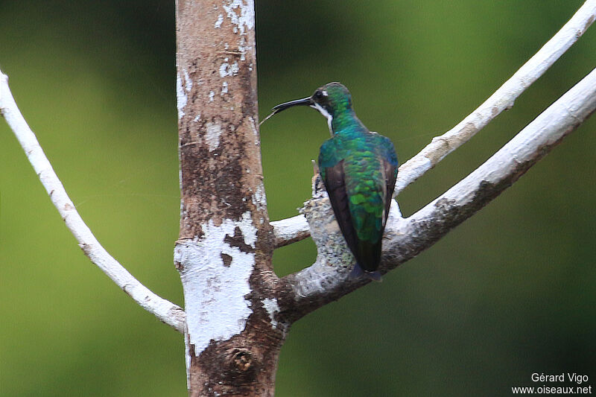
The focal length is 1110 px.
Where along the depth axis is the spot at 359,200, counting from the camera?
46.2 centimeters
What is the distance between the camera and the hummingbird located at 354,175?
47.2 centimeters
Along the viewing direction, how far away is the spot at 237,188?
46.6 centimeters
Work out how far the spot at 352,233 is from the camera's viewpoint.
45.3 centimeters
